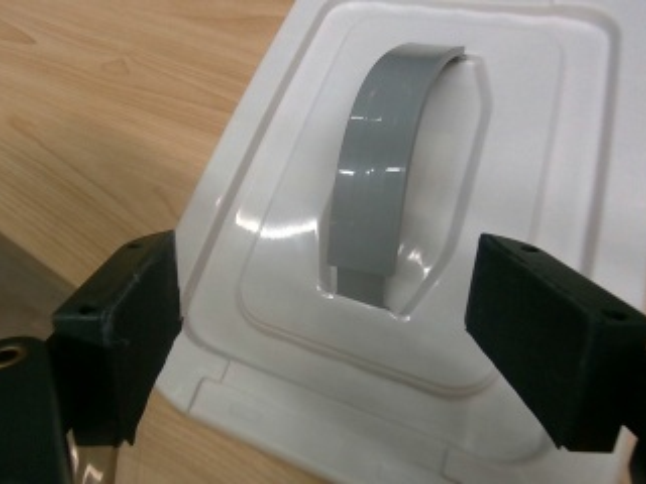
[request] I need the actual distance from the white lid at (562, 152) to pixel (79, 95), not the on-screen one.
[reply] approximately 10 inches
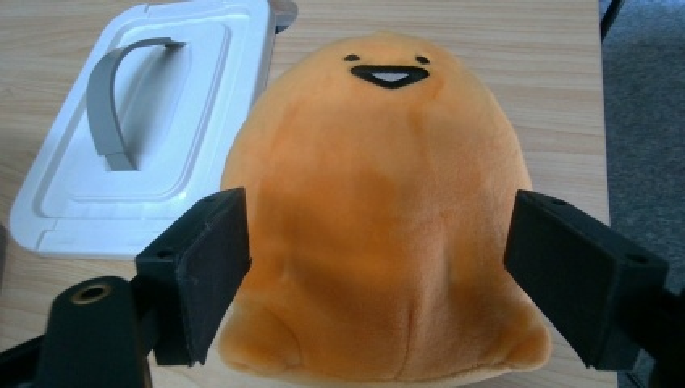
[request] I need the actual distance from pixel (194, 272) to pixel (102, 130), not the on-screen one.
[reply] approximately 9 inches
